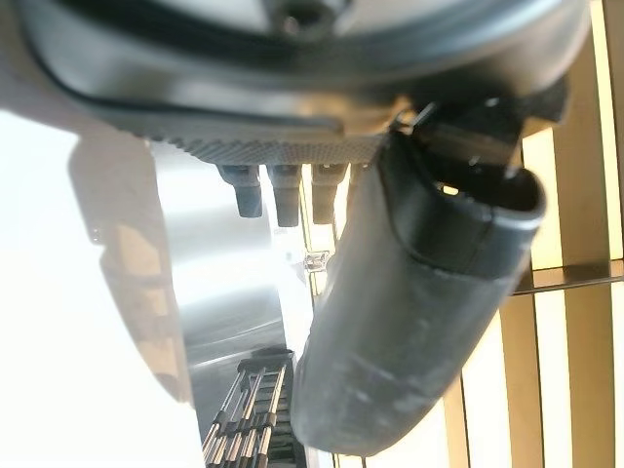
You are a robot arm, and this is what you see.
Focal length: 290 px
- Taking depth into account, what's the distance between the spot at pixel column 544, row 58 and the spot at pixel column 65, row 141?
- 9.2cm
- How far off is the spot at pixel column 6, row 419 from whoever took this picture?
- 5.9cm
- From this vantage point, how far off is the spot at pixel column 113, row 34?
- 4.4cm
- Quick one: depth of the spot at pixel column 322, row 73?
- 4.8cm
